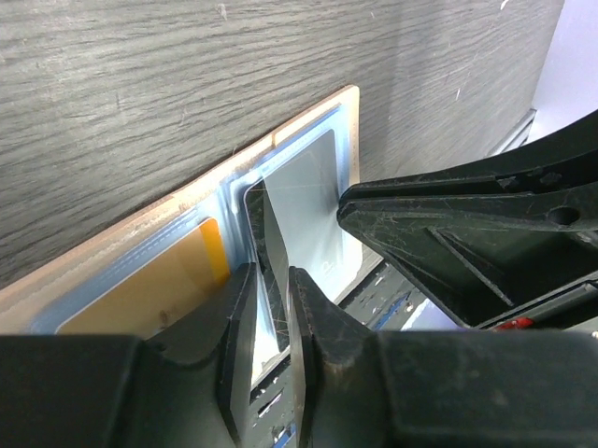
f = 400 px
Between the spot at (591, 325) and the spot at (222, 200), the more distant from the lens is the spot at (591, 325).
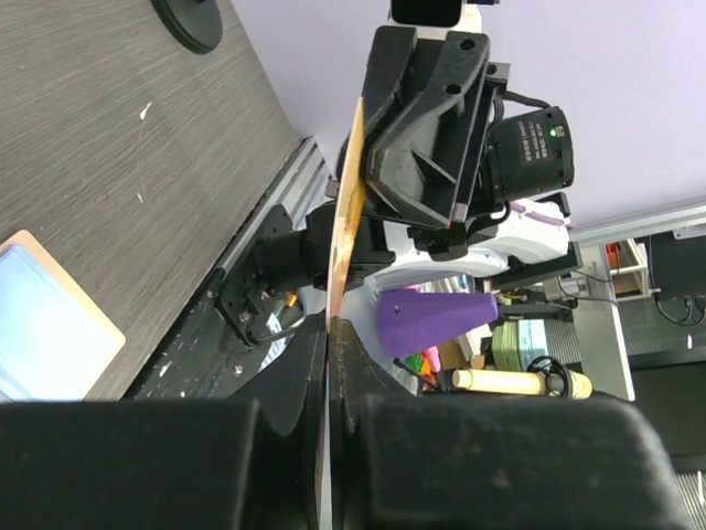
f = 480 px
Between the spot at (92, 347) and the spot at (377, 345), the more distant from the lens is the spot at (377, 345).
